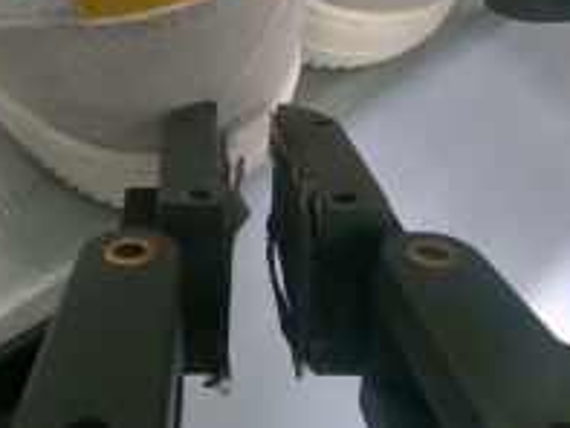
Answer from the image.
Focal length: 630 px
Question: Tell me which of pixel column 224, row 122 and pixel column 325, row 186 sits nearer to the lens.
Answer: pixel column 325, row 186

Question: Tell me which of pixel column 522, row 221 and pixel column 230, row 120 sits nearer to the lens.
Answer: pixel column 230, row 120

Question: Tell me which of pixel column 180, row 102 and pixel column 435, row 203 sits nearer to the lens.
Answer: pixel column 180, row 102

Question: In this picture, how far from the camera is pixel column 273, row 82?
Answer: 4.2 inches

